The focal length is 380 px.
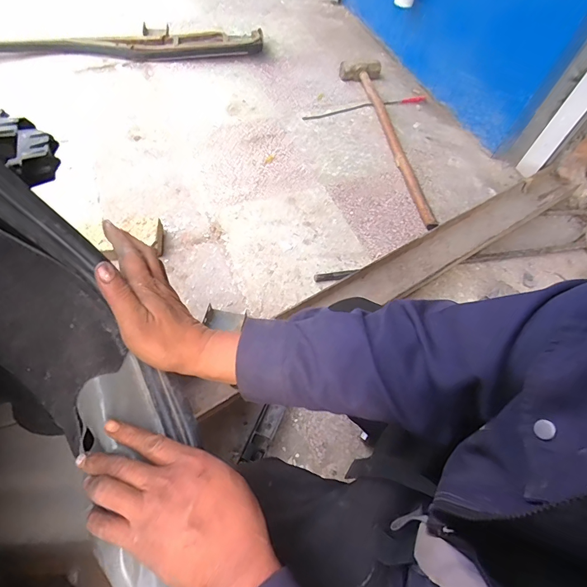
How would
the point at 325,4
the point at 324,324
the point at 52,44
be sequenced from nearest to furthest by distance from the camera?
1. the point at 324,324
2. the point at 52,44
3. the point at 325,4

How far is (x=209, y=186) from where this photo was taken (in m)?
1.231

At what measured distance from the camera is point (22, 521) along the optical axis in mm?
525

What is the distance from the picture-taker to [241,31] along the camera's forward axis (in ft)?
5.922

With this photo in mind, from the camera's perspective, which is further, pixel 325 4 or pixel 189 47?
pixel 325 4

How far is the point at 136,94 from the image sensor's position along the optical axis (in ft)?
4.796

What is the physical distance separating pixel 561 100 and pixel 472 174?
320 millimetres

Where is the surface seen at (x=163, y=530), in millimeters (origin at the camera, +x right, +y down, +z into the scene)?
(-105, 192, 303)

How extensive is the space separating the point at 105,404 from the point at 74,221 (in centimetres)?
92.6

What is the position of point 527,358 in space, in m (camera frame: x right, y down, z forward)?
(0.176, 0.049, 0.283)

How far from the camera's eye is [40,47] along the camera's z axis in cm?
159.2

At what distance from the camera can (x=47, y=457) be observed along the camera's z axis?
549 mm

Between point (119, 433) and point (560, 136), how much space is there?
151.9 cm

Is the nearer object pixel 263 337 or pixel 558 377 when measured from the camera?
pixel 558 377

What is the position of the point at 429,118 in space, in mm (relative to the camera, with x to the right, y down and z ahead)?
(533, -689, 1476)

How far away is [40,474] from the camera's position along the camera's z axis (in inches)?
21.31

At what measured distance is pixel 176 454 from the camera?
0.344 meters

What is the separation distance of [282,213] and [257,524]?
0.984 metres

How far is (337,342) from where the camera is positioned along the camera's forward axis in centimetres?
36.3

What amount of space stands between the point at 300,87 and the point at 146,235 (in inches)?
37.77

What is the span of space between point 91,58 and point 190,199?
91.4 centimetres

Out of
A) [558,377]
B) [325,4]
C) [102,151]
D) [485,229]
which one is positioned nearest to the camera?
[558,377]

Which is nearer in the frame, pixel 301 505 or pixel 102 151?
pixel 301 505
